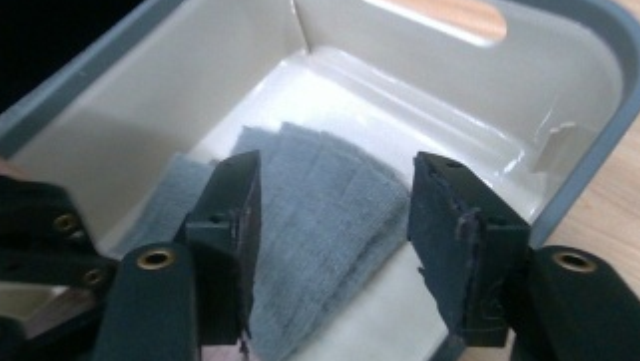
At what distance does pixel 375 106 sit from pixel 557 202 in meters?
0.142

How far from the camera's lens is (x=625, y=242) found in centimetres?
19.3

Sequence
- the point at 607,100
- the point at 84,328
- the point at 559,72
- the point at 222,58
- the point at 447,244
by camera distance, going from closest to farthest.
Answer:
the point at 84,328 < the point at 447,244 < the point at 607,100 < the point at 559,72 < the point at 222,58

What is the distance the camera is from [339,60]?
10.56 inches

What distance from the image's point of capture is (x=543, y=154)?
20.1 centimetres

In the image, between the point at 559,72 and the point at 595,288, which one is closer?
the point at 595,288

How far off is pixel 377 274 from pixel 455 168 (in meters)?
0.117

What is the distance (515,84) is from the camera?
194 mm

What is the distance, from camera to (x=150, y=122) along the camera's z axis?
23.1 centimetres

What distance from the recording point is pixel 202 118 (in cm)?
25.6

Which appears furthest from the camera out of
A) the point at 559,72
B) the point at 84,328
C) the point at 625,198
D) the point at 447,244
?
the point at 625,198

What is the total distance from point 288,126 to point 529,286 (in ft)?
0.583

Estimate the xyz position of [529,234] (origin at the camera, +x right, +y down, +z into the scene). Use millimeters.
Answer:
(35, 9, 74)

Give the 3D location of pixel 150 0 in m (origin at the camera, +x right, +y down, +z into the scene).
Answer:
(-0.084, -0.089, 0.206)

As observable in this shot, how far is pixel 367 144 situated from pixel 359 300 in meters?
0.083

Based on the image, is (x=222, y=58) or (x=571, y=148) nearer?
(x=571, y=148)

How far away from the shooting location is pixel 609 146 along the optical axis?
12.3 centimetres

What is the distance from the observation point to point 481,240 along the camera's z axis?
76mm

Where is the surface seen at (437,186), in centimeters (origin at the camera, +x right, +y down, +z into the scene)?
(2.5, 0.1, 9.3)

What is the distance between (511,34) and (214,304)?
15.9cm

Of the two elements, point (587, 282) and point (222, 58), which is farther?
point (222, 58)

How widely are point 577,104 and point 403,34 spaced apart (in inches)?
3.43

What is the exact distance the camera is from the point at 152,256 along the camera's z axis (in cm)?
7.0
